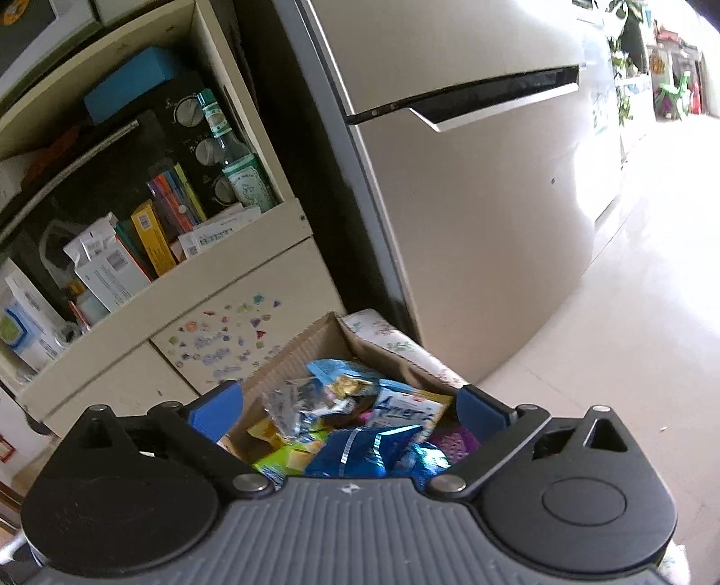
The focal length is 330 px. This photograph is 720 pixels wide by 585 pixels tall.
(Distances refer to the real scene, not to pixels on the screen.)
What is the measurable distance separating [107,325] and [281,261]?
25.7 cm

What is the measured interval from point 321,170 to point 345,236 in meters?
0.12

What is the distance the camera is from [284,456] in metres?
0.29

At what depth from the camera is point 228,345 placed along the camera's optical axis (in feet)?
1.50

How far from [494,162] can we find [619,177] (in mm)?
1061

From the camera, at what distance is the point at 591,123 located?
1.658 feet

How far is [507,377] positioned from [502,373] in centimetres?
1.6

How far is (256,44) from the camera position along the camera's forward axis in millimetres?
390

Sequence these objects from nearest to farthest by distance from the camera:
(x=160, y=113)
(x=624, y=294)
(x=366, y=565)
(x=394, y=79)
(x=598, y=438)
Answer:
(x=366, y=565) → (x=598, y=438) → (x=394, y=79) → (x=160, y=113) → (x=624, y=294)

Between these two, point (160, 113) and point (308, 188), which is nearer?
point (160, 113)

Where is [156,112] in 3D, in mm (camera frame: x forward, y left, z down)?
(344, 263, -265)

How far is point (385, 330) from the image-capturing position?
0.47 m

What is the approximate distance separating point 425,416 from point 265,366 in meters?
0.18

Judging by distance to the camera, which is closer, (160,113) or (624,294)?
(160,113)

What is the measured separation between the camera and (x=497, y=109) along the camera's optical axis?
14.54 inches

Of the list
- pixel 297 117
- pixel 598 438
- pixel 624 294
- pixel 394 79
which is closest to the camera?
pixel 598 438

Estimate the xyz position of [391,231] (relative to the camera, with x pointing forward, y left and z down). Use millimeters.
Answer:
(392, -50, -90)

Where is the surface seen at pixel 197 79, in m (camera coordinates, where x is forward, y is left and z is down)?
(0.346, 0.208, -0.312)

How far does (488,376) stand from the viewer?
0.65 meters

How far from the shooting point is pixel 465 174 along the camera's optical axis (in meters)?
0.39

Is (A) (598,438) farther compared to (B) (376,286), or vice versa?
(B) (376,286)

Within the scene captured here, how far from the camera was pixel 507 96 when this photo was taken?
0.38 m

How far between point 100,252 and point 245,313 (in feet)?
0.71
